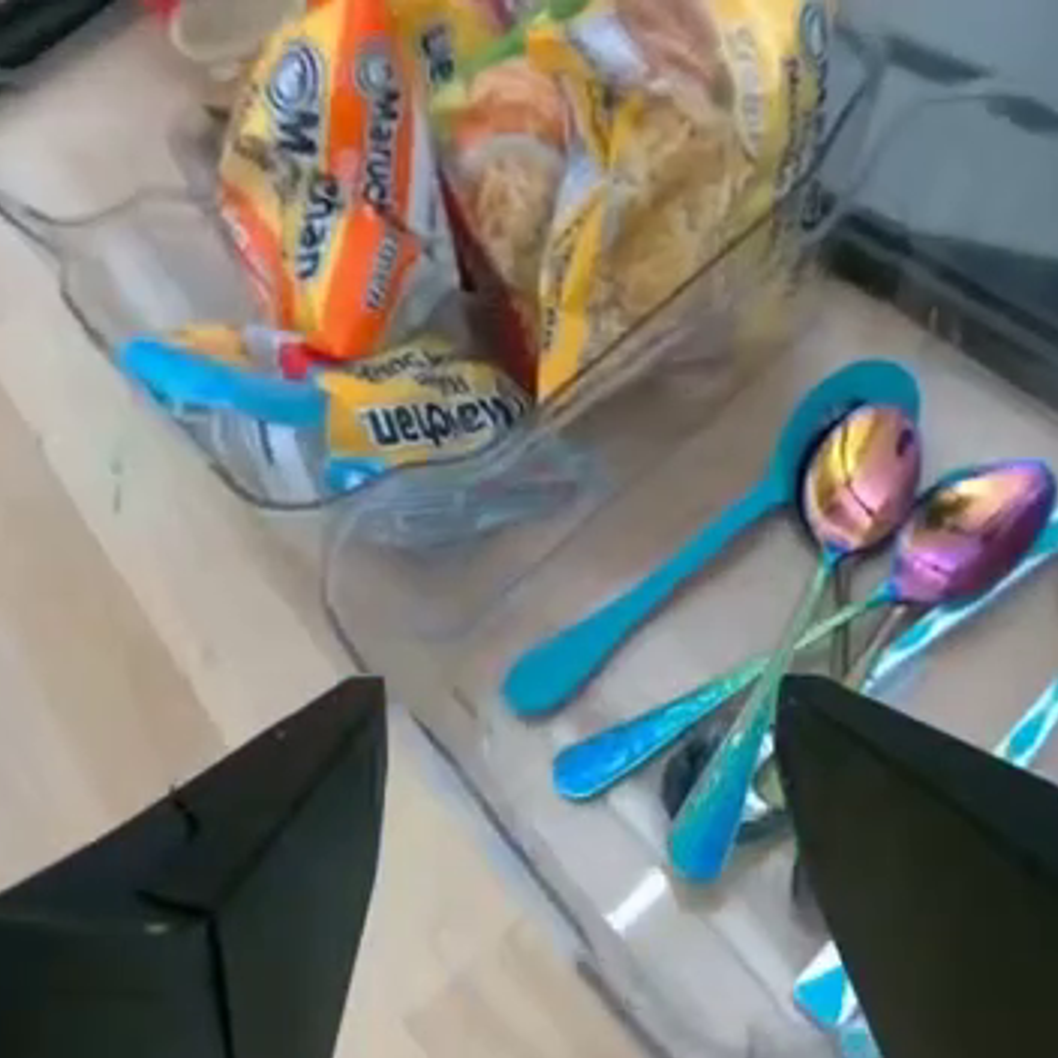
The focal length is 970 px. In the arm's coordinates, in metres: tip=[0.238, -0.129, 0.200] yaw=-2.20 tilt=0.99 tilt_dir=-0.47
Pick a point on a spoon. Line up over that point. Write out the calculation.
Spoon: at (557, 665)
Spot straight below the gripper: (690, 1009)
Offset right in the picture ≈ -0.032 m
Offset up in the picture ≈ 0.105 m
Picture right, in the arm's axes = (cos(yaw), sin(yaw)) = (cos(-2.20), sin(-2.20)) = (-0.589, -0.808)
Picture up, in the arm's axes = (-sin(yaw), cos(yaw)) = (0.808, -0.589)
Move = offset right · picture right + offset up · picture up = -0.032 · (-0.589, -0.808) + 0.105 · (0.808, -0.589) = (0.104, -0.036) m
Target = tip + move = (0.238, -0.129) + (0.104, -0.036) = (0.342, -0.165) m
Length of the move = √(0.104² + (-0.036)²) = 0.110 m
Lined up already (within 0.02 m)? 0.110 ≥ 0.02, so no
